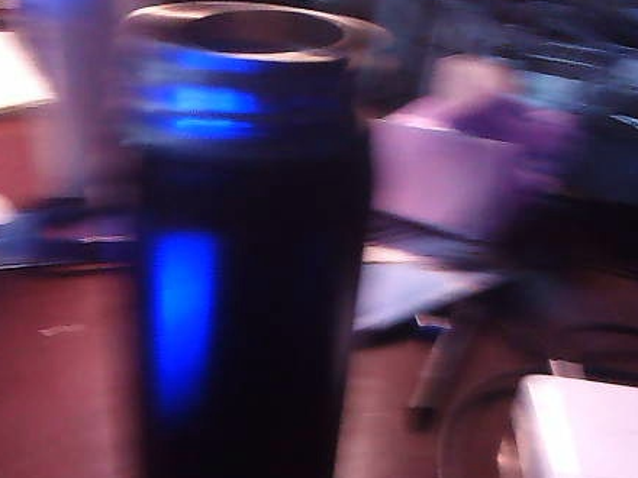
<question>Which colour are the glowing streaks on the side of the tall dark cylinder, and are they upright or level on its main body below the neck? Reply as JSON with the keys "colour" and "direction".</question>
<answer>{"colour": "blue", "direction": "upright"}</answer>
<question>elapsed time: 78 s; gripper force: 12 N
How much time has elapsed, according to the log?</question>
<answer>The elapsed time is 78 s.</answer>
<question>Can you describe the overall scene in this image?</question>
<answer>A tall, dark cylindrical container with an open top dominates the left half of the view. Behind it is a reddish surface with blurred clutter, including a pinkish-purple shape and a pale, flat item. A white object is partly visible at the lower right.</answer>
<question>Tell me the distance from the viewpoint to the spot at <424, 133>. Measure in centimetres. Round it. Leave out the unit.</question>
<answer>42</answer>
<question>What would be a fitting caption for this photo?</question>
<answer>A dark, open-topped container with blue reflections stands in front of a blurry, cluttered surface.</answer>
<question>What distance separates the thermos @ <242, 315> from the camera in centimetres? Round it. Leave out the unit.</question>
<answer>14</answer>
<question>distance between the thermos @ <242, 315> and the spot at <435, 138> in centimetres? Round it. Leave out the unit.</question>
<answer>30</answer>
